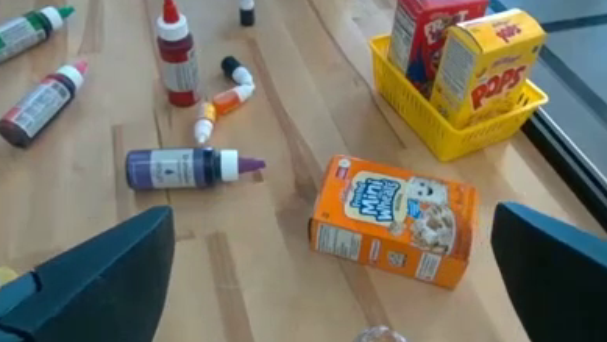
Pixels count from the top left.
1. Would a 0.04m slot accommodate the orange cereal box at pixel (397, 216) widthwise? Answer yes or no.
no
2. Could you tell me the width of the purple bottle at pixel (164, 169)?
0.032m
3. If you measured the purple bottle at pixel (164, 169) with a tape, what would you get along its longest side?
0.118m
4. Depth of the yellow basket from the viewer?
0.460m
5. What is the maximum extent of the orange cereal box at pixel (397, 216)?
0.119m
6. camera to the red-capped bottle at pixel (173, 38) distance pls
0.474m
